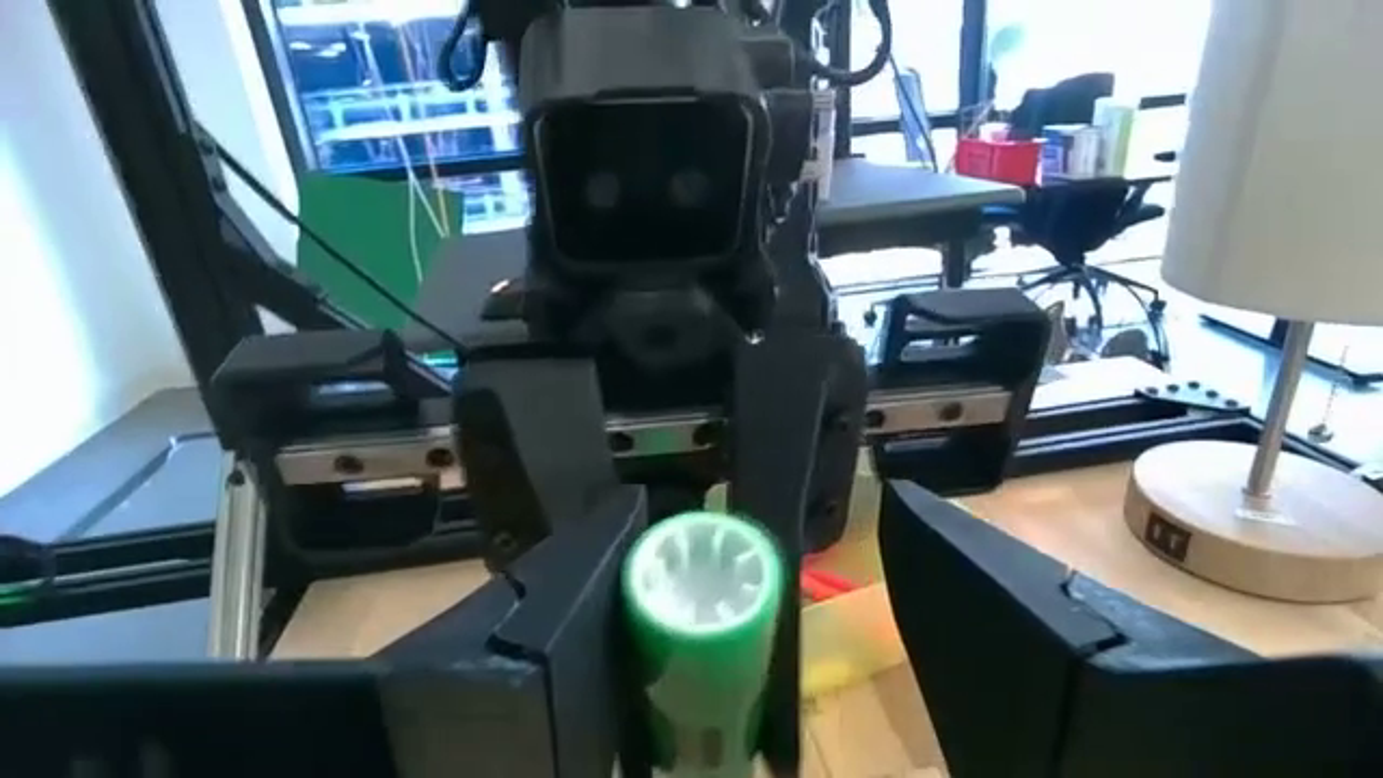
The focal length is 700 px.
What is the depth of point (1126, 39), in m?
3.31
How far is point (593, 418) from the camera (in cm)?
13.9
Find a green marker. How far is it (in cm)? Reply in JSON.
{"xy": [703, 562], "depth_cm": 8.5}
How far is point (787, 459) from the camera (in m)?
0.13
